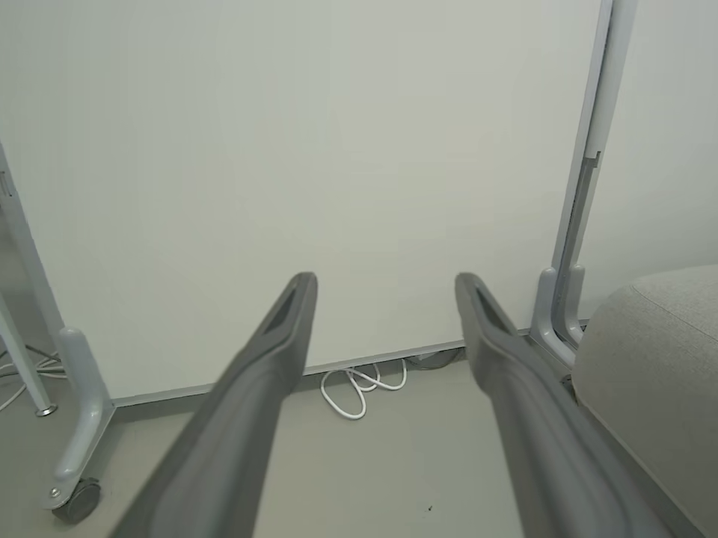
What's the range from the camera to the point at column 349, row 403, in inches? 31.5 in, roughly.
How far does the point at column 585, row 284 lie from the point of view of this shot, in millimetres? Maybe 851 mm.
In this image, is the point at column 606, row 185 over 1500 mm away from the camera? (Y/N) N
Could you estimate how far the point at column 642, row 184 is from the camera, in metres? The point at column 642, row 184 sits about 0.755 m away.
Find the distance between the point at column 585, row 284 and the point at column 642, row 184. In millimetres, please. Best guess: 264 mm.
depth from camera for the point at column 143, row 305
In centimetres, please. Roughly 67.5 cm.
